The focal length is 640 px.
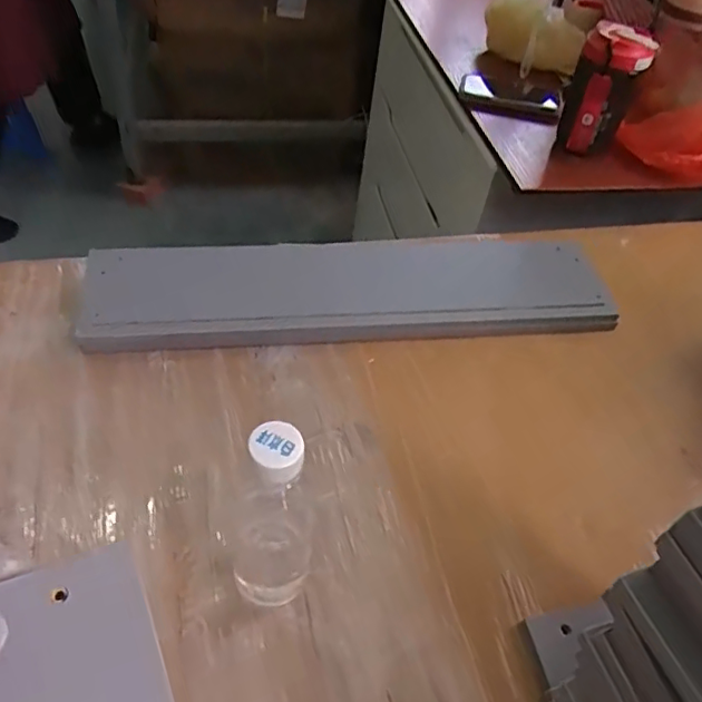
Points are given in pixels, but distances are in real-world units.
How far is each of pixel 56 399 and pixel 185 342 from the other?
129mm

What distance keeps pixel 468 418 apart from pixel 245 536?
0.292 m

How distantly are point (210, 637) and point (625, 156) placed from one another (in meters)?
0.783

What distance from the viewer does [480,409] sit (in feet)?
2.183

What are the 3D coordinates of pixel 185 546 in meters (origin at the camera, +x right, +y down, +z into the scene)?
(-0.129, 0.153, 0.499)

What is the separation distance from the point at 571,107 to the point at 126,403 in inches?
26.12

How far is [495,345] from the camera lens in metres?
0.686

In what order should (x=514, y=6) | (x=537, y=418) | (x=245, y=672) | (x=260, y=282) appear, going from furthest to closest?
(x=514, y=6) → (x=260, y=282) → (x=537, y=418) → (x=245, y=672)

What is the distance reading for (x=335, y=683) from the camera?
0.452 metres

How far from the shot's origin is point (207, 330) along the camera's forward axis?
0.627 meters

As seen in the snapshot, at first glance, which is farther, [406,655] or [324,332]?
[324,332]

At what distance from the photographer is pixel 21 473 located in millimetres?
538

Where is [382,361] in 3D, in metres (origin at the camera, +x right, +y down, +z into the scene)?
(0.032, 0.011, 0.648)

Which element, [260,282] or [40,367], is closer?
[40,367]

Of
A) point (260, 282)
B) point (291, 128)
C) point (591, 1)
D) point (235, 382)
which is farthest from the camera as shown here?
point (291, 128)

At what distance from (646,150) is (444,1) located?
1211 millimetres

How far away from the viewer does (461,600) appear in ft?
1.671

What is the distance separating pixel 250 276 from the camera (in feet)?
2.440

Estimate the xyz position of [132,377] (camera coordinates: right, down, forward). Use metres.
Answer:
(-0.208, 0.025, 0.607)

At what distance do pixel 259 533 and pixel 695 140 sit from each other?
75.4cm

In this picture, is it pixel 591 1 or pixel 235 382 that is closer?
pixel 235 382

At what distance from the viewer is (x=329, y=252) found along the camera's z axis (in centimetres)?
74.3

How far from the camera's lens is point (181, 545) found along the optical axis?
0.501m
